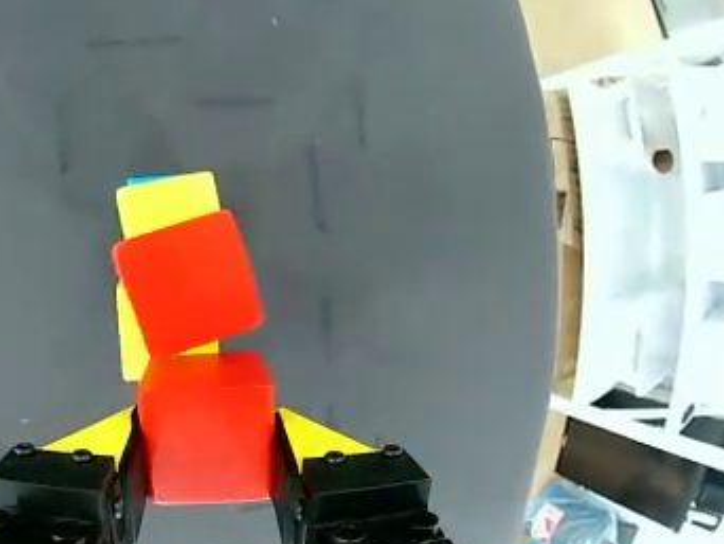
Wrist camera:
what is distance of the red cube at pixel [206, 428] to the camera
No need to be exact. In camera coordinates, the red cube at pixel [206, 428] has a depth of 9 centimeters.
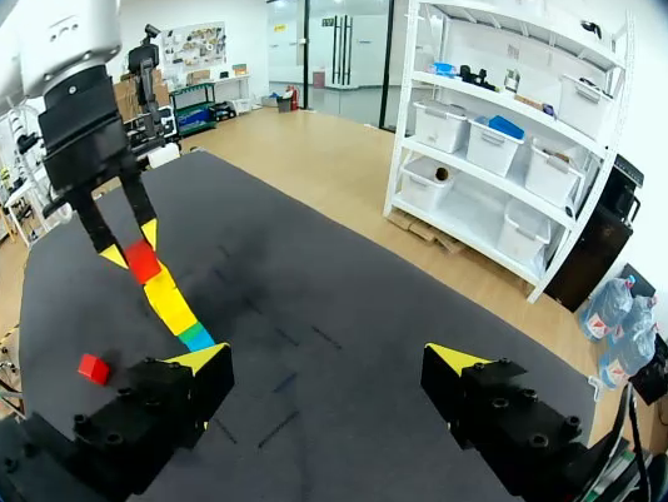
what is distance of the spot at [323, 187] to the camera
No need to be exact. In camera coordinates, the spot at [323, 187] has a depth of 193 centimeters.
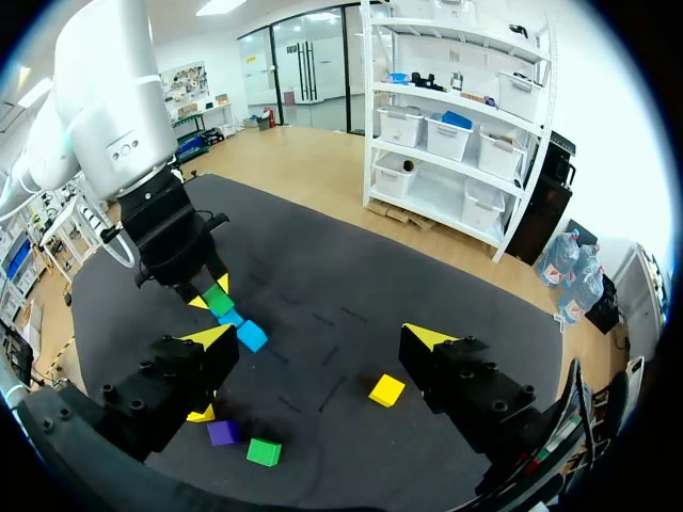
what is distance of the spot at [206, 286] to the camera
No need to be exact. In camera coordinates, the spot at [206, 286] has a depth of 26 centimeters.
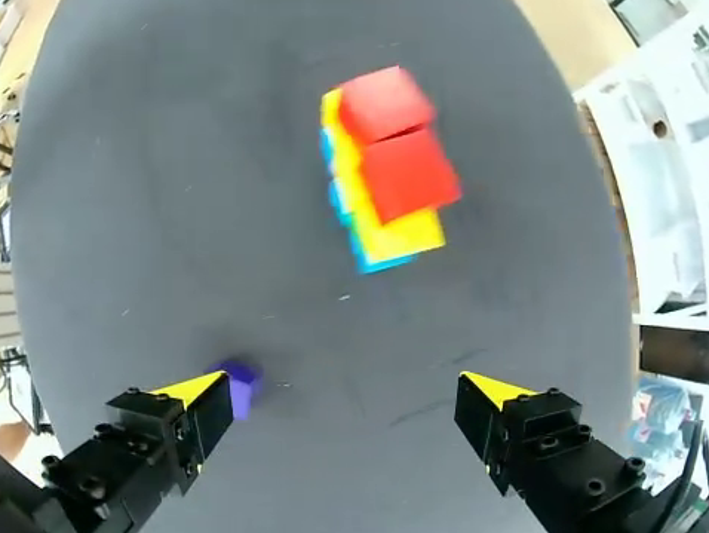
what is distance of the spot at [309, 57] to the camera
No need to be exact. In camera coordinates, the spot at [309, 57] has a depth of 23 centimeters.
